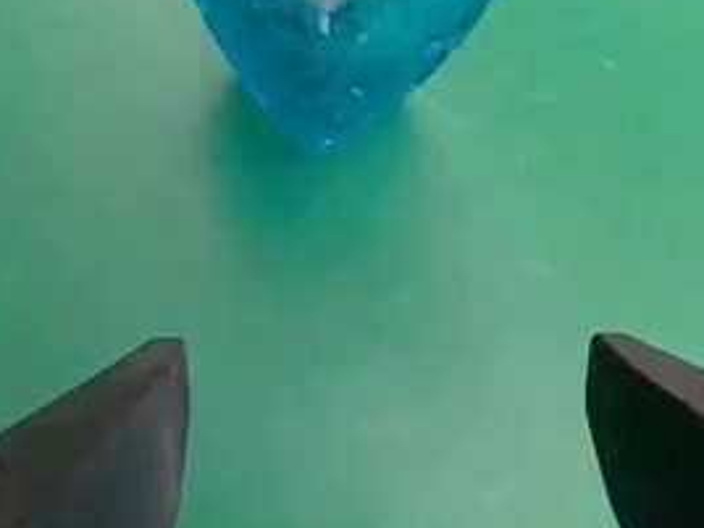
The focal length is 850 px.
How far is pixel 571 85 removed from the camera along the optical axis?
0.283m

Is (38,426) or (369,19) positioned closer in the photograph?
(38,426)

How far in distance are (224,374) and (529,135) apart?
0.123 metres

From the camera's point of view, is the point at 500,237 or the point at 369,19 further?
the point at 500,237

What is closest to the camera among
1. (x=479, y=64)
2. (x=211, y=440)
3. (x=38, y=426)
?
(x=38, y=426)

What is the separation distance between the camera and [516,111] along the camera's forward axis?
0.911 feet

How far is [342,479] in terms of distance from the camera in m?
0.232

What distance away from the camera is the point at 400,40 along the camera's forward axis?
0.672 feet

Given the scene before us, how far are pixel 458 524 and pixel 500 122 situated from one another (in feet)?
0.411

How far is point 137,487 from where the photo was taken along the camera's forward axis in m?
0.078

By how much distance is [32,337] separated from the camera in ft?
0.780

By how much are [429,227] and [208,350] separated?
2.99 inches

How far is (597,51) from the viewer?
289mm

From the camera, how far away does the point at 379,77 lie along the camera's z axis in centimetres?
21.8

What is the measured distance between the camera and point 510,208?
0.265m

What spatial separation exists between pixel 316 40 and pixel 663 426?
0.425ft

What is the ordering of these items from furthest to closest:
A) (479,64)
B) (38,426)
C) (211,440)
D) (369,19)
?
(479,64)
(211,440)
(369,19)
(38,426)

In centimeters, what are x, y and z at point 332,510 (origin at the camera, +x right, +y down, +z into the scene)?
(-0.5, 6.5, 22.9)

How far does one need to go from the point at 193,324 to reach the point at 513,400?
94mm

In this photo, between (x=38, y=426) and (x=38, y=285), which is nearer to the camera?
(x=38, y=426)

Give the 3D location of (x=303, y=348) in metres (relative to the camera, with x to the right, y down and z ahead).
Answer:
(-0.014, 0.024, 0.244)

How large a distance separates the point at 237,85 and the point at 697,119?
15.2 centimetres

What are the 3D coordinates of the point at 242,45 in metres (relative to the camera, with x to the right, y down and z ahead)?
(-0.029, -0.059, 0.225)
